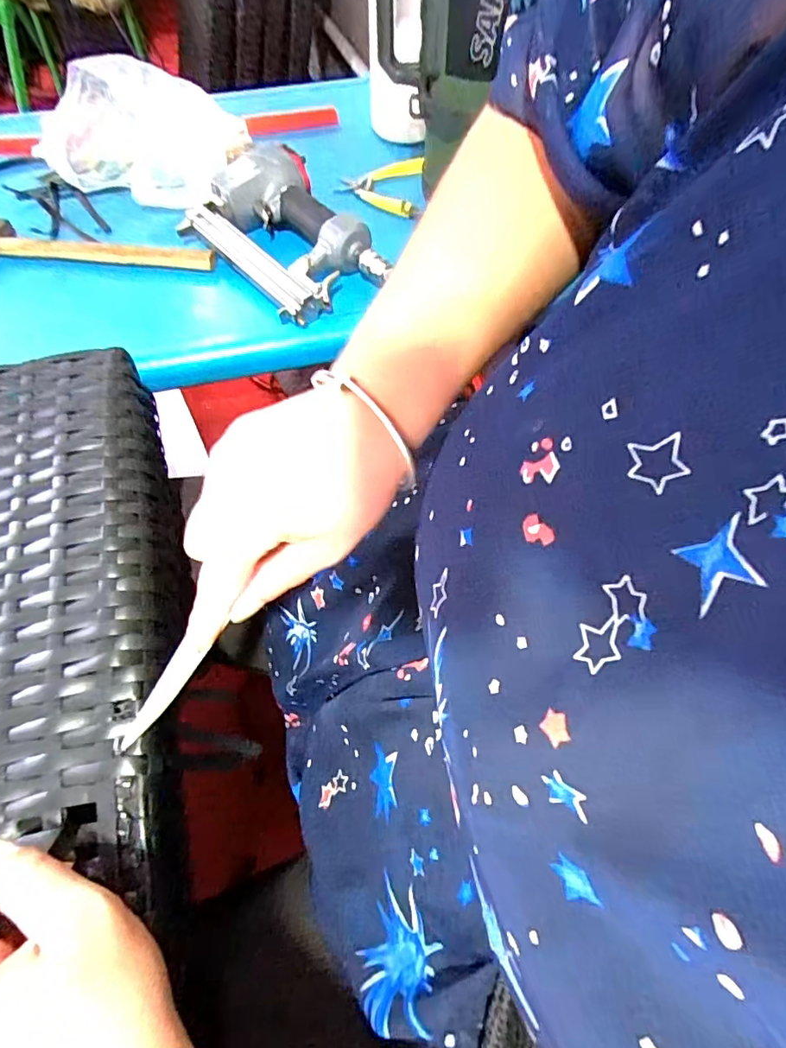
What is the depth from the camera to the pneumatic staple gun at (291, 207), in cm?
56.0
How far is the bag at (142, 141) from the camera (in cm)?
62.0
